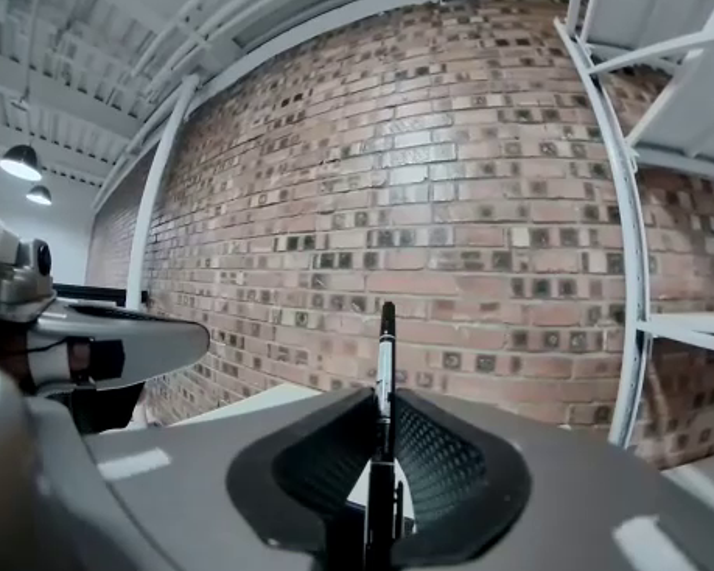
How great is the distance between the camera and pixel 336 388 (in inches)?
26.38

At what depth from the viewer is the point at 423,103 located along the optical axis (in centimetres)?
61.0

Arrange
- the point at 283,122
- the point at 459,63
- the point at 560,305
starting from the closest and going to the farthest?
the point at 560,305 → the point at 459,63 → the point at 283,122

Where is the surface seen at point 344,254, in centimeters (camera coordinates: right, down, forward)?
(-3.7, -9.1, 68.8)

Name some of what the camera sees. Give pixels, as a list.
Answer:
- marker (386, 347)

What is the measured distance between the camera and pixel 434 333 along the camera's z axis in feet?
1.828

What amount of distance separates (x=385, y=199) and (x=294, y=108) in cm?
67.0

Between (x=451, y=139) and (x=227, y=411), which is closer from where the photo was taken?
(x=227, y=411)

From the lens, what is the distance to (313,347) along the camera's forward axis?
0.714 m

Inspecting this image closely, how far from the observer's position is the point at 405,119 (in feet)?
2.080

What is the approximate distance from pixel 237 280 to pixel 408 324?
0.692 m

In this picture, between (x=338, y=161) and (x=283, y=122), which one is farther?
(x=283, y=122)

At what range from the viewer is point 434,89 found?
597mm

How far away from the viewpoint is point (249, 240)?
2.904 feet

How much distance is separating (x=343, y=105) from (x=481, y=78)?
0.502 metres

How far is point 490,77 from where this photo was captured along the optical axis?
51.8 centimetres

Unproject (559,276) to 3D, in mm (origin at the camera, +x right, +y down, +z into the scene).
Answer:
(468, -16, 432)

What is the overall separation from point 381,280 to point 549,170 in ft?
1.781
